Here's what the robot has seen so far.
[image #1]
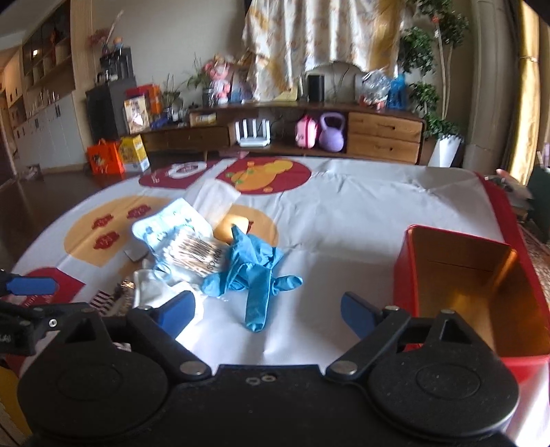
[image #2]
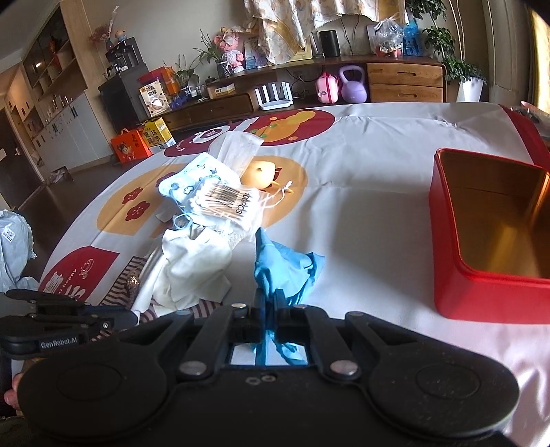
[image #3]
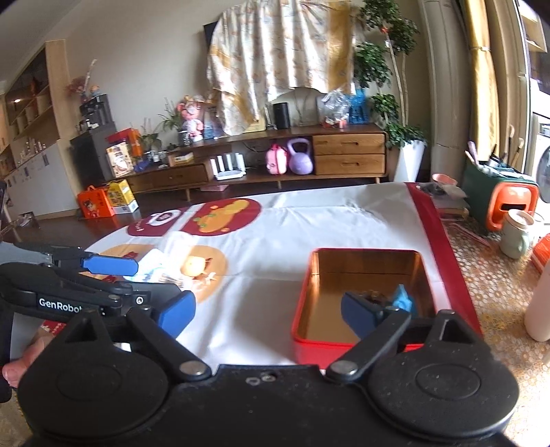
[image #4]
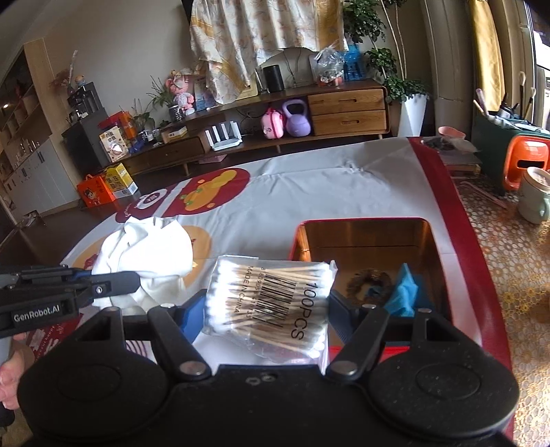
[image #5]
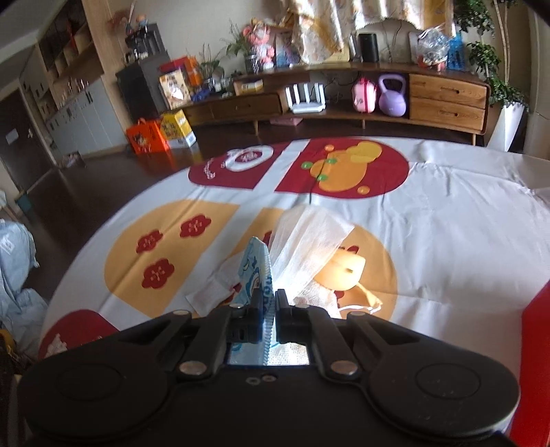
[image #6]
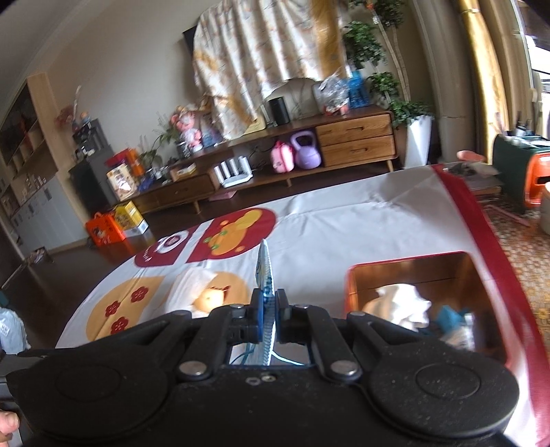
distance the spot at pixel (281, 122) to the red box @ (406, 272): 1.72 metres
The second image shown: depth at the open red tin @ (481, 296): 0.13 metres
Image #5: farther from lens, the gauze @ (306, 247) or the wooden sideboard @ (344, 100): the wooden sideboard
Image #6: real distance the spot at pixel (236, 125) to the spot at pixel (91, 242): 2.11 metres
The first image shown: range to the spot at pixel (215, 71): 1.71 metres
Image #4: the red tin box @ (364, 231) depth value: 0.33 metres
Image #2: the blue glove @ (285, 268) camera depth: 0.14 metres
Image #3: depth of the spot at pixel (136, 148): 2.20 metres
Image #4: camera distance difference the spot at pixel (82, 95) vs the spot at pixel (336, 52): 0.47 metres
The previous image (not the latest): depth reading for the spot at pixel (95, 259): 0.40 metres
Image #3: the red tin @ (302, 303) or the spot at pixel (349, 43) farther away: the spot at pixel (349, 43)
